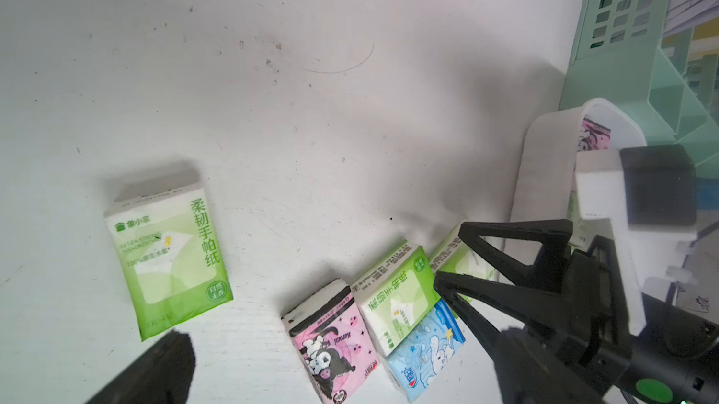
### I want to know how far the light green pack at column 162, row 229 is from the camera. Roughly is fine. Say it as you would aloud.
One hundred eighty-seven millimetres

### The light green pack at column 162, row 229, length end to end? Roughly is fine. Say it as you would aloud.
Seventy-three millimetres

